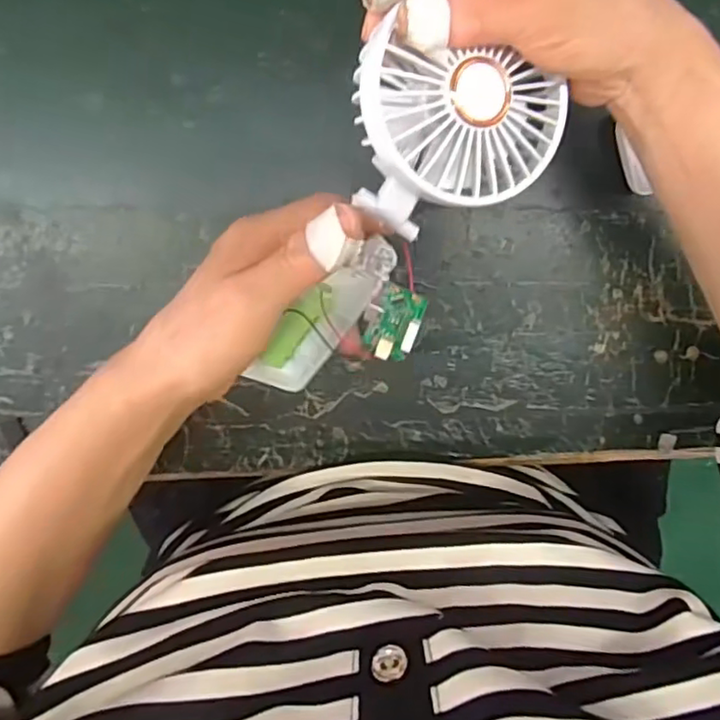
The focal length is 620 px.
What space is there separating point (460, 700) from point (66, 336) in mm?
261

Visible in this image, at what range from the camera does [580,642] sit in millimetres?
227

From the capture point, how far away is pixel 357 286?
29.8cm

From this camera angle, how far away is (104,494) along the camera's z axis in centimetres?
29.1

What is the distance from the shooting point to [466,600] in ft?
0.790

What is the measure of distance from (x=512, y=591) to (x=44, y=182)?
0.980 ft

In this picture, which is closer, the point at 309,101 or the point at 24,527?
the point at 24,527

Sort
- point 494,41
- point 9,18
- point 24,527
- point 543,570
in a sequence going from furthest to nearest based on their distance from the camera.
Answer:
1. point 9,18
2. point 24,527
3. point 543,570
4. point 494,41

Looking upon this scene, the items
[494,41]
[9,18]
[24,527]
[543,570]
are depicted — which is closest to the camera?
[494,41]

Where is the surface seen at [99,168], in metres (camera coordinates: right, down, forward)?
(-0.134, -0.101, 0.327)

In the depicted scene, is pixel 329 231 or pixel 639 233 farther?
pixel 639 233

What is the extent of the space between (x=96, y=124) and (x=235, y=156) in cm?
7.2

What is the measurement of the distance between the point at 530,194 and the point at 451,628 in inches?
8.51

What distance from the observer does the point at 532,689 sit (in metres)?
0.203

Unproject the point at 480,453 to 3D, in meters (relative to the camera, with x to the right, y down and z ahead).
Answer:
(0.070, 0.051, 0.352)

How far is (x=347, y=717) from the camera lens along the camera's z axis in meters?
0.210

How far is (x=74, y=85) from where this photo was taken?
0.319 metres

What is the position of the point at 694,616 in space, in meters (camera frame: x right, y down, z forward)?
(0.123, 0.093, 0.225)

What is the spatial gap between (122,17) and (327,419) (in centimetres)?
23.5

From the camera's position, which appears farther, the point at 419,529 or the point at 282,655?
the point at 419,529

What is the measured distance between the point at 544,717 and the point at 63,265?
29.9 cm

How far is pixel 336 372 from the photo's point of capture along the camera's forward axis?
346 millimetres

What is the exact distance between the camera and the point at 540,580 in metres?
0.250
